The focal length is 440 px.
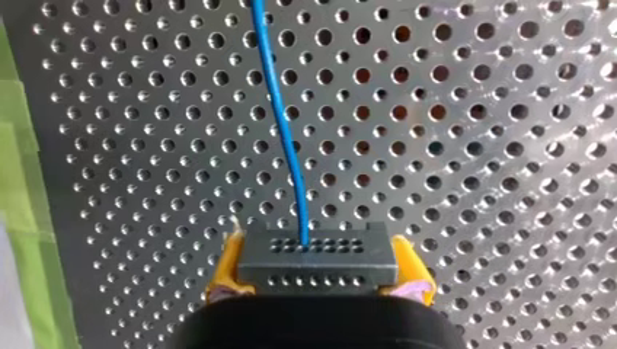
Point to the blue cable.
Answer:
(281,124)

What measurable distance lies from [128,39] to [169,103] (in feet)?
0.14

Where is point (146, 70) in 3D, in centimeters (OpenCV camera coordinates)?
(-9.6, -6.8, 25.7)

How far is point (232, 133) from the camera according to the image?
0.859ft

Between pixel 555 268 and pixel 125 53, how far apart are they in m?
0.28

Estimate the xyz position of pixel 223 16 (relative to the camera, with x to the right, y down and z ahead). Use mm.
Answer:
(-47, -92, 238)

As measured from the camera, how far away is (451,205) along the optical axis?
253mm

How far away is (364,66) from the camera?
0.23 metres

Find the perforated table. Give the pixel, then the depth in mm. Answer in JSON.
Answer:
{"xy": [472, 146], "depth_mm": 241}

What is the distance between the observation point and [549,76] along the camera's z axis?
0.719 feet

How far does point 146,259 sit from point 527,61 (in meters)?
0.27

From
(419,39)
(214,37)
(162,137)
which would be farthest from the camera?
(162,137)

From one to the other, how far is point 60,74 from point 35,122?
1.58 inches

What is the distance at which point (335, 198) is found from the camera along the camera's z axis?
0.27 meters

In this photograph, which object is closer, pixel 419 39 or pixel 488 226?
pixel 419 39

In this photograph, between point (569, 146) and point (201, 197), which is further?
point (201, 197)

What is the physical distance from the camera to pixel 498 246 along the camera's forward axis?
0.26 meters

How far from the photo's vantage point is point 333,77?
9.40 inches

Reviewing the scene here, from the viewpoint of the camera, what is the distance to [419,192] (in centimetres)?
25.4

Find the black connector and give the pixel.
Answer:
[313,255]
